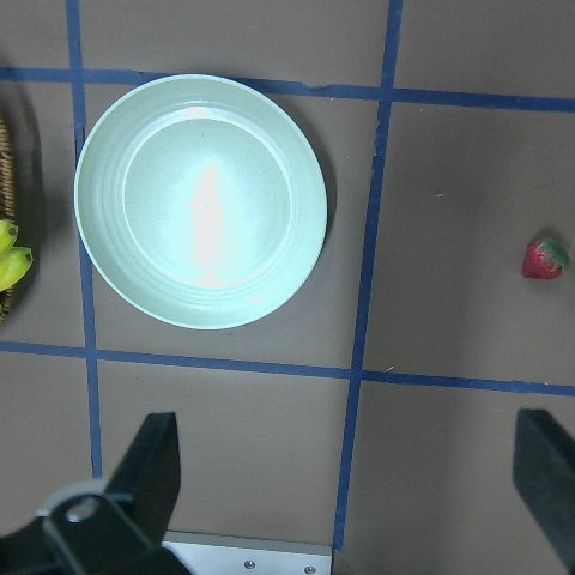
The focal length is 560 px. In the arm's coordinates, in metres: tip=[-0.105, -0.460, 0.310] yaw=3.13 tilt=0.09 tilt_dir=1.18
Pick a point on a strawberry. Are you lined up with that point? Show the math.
Strawberry: pixel (548, 258)
Where the gripper would land: (340, 225)
Offset right in the image ≈ 0.156 m
Offset up in the image ≈ -0.021 m
Image right, in the arm's axes = (cos(yaw), sin(yaw)) = (cos(3.13), sin(3.13)) = (-1.000, 0.012)
Image up, in the arm's axes = (-sin(yaw), cos(yaw)) = (-0.012, -1.000)
Move = offset right * image right + offset up * image up = 0.156 * (-1.000, 0.012) + (-0.021) * (-0.012, -1.000) = (-0.156, 0.023) m
New position = tip + move = (-0.105, -0.460) + (-0.156, 0.023) = (-0.261, -0.437) m
Length of the move = sqrt((-0.156)^2 + 0.023^2) = 0.158 m
Lined up (within 0.02 m)? 0.158 >= 0.02, so no
